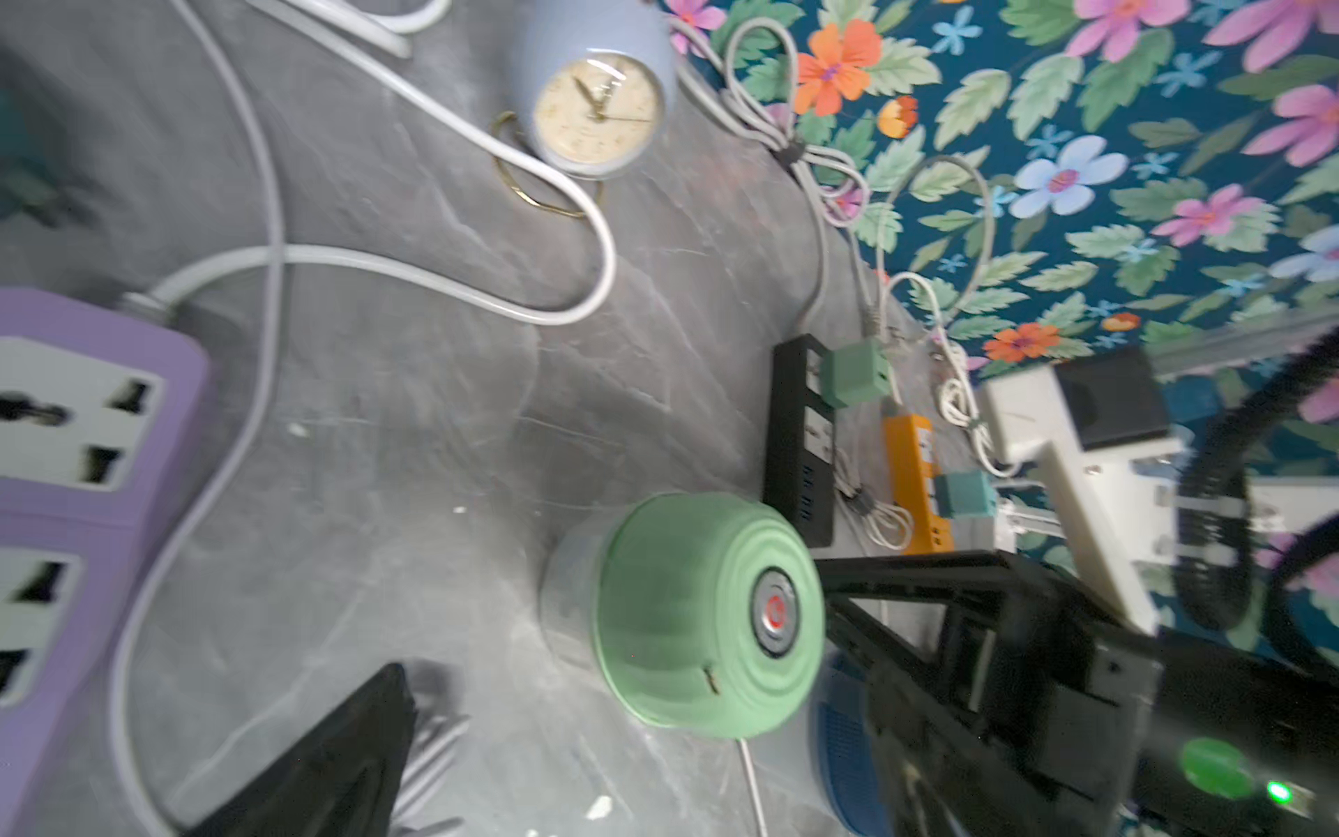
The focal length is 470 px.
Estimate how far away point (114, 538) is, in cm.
13.0
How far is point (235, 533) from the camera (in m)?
0.167
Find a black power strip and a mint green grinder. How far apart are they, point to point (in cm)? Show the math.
Black power strip: at (802, 428), depth ≈ 35.1 cm
Mint green grinder: at (681, 594), depth ≈ 14.2 cm
Gap in the image plane ≈ 11.5 cm
Depth gap = 35.1 − 14.2 = 20.9 cm
Total distance = √(gap in the image plane² + depth gap²) = √(11.5² + 20.9²) = 23.9 cm
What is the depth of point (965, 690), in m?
0.162
